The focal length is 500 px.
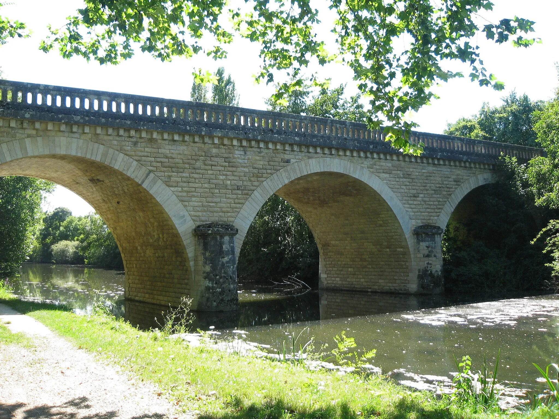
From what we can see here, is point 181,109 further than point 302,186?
No

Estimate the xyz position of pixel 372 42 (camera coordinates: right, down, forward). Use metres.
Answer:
(1.28, -2.31, 6.90)

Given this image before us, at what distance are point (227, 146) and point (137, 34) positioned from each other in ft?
18.4

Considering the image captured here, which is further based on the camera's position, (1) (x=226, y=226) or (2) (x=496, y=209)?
(2) (x=496, y=209)

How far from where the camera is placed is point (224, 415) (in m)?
3.91

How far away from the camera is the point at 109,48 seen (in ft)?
27.5

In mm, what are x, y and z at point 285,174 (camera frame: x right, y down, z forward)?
(179, -981, 13914)

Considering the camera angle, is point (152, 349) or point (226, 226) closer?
point (152, 349)

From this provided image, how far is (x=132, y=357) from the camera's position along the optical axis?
19.3 feet

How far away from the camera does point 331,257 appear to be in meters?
19.9

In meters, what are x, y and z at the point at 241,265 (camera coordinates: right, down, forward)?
(-1.93, 2.84, 25.41)

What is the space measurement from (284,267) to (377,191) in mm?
8210

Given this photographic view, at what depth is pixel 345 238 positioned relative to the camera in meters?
19.0

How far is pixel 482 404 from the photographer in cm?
436

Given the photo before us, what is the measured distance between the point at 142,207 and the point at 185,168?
68.2 inches

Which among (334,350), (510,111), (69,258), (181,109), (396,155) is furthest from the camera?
(69,258)

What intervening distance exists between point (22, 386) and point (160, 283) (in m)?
9.74

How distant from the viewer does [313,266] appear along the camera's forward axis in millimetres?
21906

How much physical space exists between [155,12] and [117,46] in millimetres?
1705

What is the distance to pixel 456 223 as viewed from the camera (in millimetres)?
20531

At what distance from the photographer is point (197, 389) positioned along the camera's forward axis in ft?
15.1

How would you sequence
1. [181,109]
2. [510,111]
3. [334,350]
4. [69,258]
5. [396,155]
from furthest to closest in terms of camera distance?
[69,258] > [510,111] > [396,155] > [181,109] > [334,350]

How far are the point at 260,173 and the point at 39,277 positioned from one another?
22.6 m
